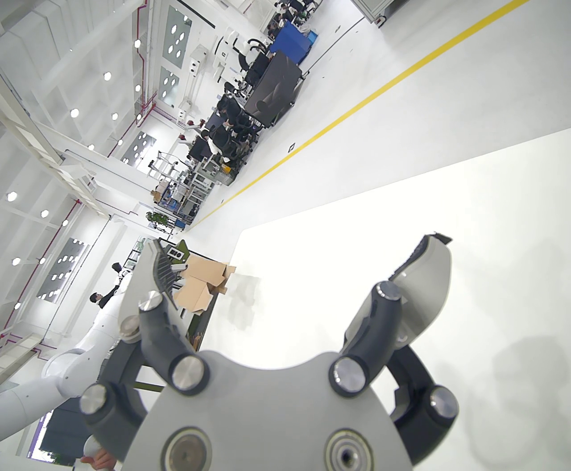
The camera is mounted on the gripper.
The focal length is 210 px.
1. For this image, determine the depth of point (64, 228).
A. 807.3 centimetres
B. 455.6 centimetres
B. 455.6 centimetres
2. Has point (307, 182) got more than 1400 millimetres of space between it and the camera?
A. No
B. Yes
B. Yes
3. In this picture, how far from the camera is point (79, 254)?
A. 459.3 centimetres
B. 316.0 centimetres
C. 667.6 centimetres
A. 459.3 centimetres
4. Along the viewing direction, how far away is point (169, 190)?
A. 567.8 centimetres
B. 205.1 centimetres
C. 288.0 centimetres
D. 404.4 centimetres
D. 404.4 centimetres
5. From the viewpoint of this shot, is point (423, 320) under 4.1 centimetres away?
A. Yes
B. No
B. No
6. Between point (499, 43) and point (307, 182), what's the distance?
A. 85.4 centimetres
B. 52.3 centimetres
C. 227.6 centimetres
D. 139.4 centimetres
D. 139.4 centimetres
